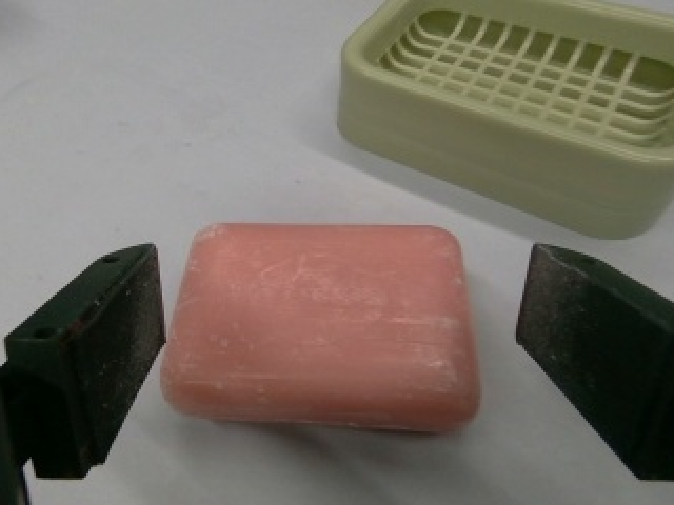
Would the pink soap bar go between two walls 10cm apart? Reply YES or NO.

YES.

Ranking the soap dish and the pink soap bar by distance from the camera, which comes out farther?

The soap dish.

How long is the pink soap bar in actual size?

7.4cm.

